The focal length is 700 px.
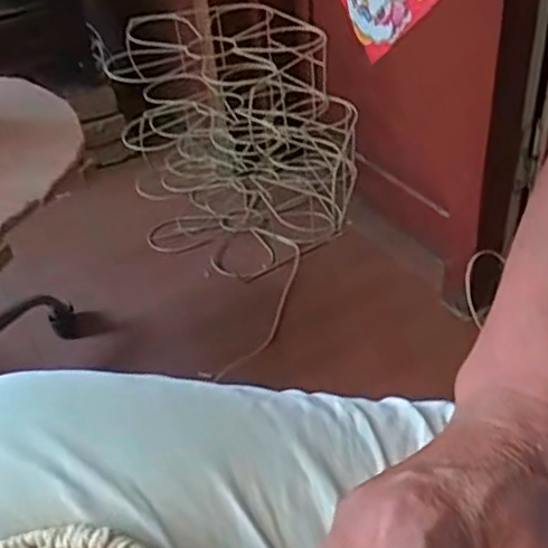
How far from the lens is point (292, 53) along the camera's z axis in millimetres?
1148

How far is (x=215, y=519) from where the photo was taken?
0.308 meters

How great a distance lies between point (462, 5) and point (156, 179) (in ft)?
1.953

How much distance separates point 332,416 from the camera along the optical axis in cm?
35.7

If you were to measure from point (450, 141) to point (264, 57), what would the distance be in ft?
1.160

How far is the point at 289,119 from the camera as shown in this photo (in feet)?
4.073

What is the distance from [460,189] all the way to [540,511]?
2.957ft

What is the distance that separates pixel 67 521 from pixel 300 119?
1.014 meters

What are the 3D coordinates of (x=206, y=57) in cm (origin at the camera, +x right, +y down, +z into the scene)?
(-10.6, -34.6, 116.4)

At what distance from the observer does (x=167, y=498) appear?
0.309 meters

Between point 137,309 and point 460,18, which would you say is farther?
point 137,309

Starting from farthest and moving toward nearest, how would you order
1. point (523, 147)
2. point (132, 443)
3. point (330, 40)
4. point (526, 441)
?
point (330, 40)
point (523, 147)
point (132, 443)
point (526, 441)

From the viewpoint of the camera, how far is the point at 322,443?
1.108 ft

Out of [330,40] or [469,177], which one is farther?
[330,40]

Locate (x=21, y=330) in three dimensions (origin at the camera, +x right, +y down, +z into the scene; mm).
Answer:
(-357, 82, 1033)

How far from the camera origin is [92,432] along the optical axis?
31.9 cm

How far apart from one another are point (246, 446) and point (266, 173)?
0.977 metres

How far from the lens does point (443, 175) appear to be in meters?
1.098

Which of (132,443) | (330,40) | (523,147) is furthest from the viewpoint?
(330,40)

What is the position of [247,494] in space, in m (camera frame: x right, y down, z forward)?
(-0.012, 0.099, 0.313)

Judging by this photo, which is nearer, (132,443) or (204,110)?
(132,443)

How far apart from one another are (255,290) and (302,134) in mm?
285

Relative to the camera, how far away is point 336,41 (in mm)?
1186
